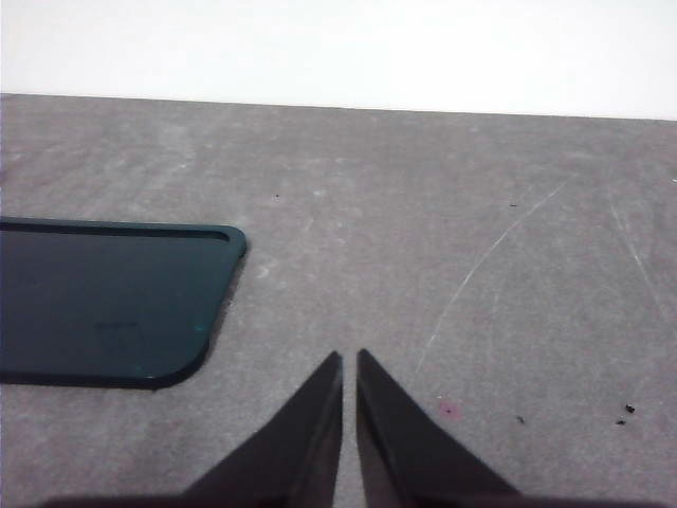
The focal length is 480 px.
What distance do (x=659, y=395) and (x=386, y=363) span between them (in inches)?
6.04

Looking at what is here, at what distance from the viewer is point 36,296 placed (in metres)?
0.313

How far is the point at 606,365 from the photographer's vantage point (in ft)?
0.939

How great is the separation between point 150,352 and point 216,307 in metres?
0.049

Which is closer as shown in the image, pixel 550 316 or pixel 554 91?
pixel 550 316

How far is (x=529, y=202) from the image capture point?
46.5 centimetres

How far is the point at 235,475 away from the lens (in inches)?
2.79

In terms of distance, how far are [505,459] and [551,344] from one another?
0.096 metres

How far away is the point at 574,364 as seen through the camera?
11.27 inches

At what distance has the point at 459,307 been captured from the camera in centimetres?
32.7

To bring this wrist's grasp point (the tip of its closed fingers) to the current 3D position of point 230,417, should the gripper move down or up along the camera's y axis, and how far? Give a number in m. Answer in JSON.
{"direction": "down", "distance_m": 0.055}

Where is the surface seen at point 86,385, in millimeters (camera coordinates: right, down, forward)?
(-141, 72, 259)

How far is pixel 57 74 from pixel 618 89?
788 mm

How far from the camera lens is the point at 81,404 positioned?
249 mm

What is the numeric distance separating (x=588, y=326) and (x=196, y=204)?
0.332 metres

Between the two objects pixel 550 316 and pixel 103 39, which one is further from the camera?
pixel 103 39

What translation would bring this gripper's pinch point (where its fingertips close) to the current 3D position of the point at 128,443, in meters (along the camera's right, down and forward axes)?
(-0.106, 0.062, 0.107)

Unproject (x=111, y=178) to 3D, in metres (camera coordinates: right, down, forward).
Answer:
(-0.232, -0.073, 0.472)

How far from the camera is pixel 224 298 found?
1.046 ft

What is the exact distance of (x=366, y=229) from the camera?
41.1 centimetres

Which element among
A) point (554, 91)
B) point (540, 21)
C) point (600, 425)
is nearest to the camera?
point (600, 425)

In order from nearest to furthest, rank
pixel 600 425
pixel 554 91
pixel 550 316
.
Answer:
pixel 600 425
pixel 550 316
pixel 554 91

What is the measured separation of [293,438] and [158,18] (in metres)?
0.694

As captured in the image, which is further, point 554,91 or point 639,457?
point 554,91

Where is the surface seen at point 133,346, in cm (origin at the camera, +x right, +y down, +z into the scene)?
(-12.4, 5.5, 27.9)

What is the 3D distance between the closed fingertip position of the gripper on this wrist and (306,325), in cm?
18.5

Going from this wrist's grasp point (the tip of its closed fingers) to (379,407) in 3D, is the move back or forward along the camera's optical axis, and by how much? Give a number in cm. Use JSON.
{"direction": "back", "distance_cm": 3.2}
